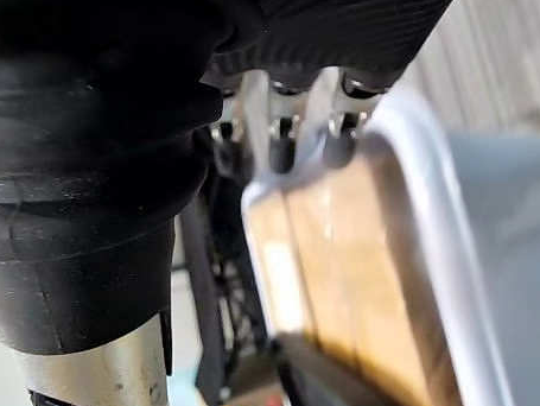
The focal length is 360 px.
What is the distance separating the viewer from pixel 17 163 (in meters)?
0.05

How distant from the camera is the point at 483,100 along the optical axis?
74.1 cm

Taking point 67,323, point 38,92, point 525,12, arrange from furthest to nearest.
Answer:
point 525,12, point 67,323, point 38,92

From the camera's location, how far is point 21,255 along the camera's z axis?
0.06 m

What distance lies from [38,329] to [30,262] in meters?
0.02

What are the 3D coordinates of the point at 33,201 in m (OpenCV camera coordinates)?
(-0.041, 0.000, 0.058)

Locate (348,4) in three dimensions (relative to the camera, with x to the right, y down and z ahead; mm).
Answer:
(15, -39, 73)

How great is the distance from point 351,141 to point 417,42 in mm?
75

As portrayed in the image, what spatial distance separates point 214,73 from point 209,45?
1.36 inches

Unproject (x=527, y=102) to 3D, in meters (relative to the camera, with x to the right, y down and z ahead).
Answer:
(0.445, -0.174, 0.674)

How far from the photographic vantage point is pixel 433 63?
822mm

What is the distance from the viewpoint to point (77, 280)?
69 mm

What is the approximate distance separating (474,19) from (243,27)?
2.738 ft

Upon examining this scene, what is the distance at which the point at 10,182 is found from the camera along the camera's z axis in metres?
0.06

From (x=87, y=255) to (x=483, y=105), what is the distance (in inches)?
32.80

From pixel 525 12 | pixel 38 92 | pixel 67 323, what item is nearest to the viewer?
pixel 38 92

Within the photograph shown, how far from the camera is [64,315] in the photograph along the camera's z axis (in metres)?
0.07

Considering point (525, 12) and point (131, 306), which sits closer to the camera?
point (131, 306)

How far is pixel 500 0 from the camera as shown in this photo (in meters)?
0.69

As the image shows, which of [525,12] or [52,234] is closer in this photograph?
[52,234]

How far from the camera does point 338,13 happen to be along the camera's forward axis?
76 mm

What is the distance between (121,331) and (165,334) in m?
0.02
